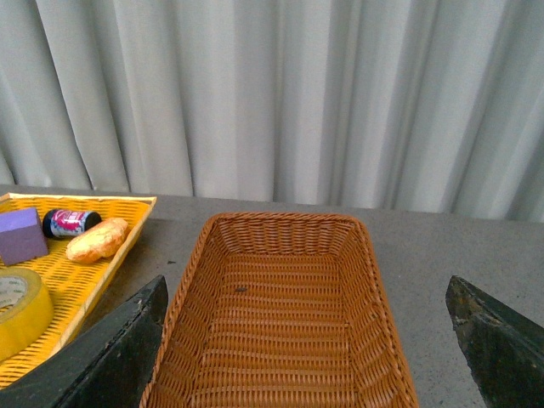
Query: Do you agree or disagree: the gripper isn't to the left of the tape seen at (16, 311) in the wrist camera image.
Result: Agree
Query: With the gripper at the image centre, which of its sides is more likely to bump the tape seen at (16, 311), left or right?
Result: Left
